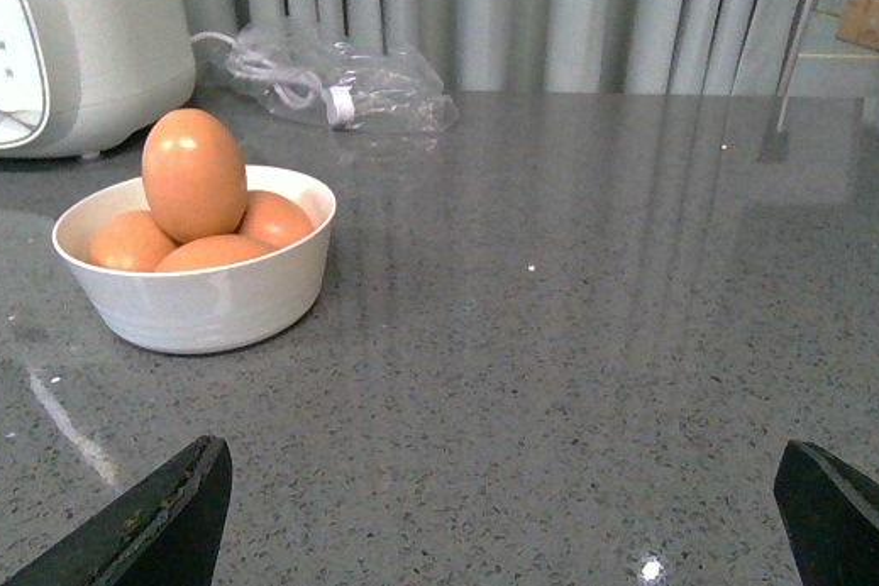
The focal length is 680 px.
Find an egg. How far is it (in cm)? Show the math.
Position in the image: (193, 165)
Endpoints: (179, 109), (207, 236)
Size in pixels = √((207 - 179)² + (236 - 109)²) = 130 px
True size ≈ 5.6 cm
Depth = focal length × true size / size in pixels = 680 × 5.6 / 130 = 29.3 cm
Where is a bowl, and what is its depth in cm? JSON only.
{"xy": [217, 309], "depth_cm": 26.3}
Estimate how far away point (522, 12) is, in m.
0.689
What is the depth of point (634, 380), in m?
0.273
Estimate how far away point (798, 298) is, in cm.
33.0
